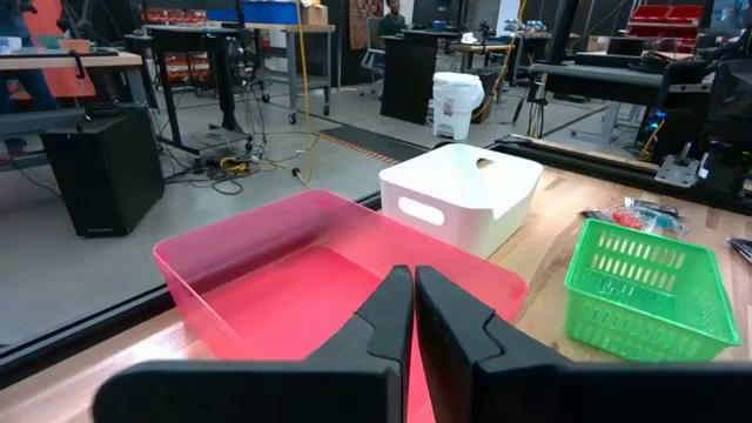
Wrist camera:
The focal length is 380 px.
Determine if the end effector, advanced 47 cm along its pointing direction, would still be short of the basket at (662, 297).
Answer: No.
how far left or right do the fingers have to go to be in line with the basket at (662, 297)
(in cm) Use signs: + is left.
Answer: -27.5
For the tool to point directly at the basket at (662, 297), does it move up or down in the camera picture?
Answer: down
